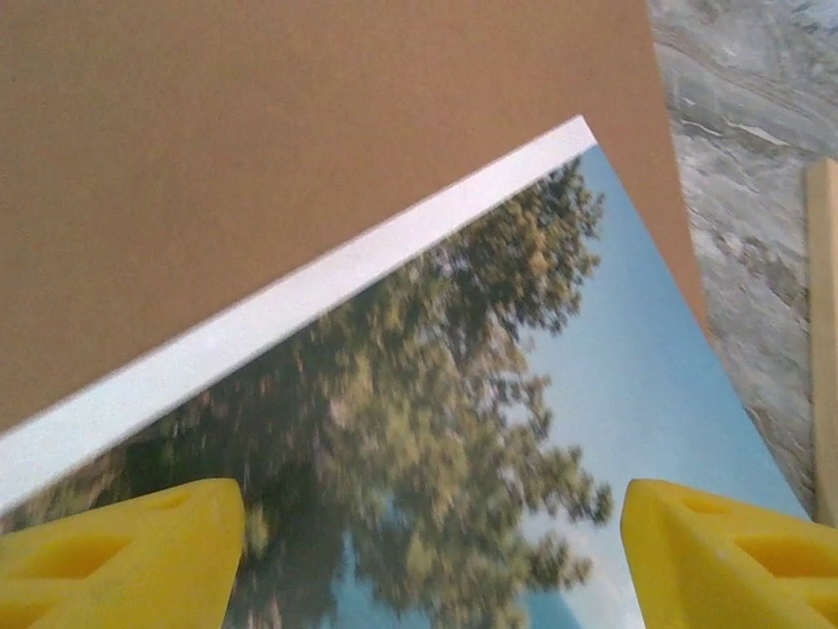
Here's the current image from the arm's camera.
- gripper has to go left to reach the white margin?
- yes
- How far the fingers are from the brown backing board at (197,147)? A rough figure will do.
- 14cm
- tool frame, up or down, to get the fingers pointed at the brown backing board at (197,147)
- up
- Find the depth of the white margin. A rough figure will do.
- 14cm
